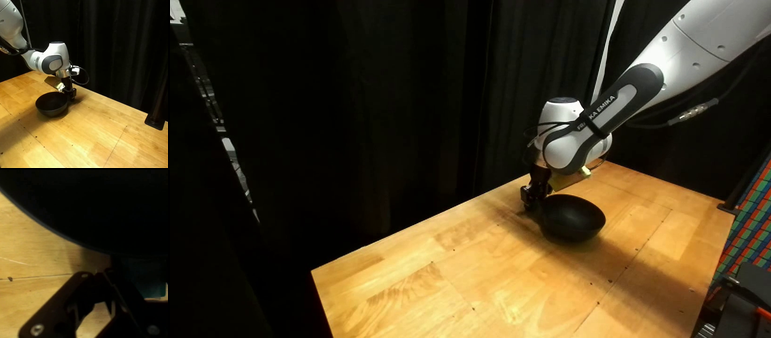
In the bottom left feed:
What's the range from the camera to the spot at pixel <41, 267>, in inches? Roughly 7.5in.
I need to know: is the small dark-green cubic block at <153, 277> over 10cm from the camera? Yes.
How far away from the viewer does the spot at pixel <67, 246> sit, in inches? Roughly 6.9in.
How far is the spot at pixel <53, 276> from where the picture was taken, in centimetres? Roughly 19.4cm.
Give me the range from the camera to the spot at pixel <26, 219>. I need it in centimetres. Roughly 16.9cm.
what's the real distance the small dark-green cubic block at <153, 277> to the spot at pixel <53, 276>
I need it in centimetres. Roughly 10.7cm.
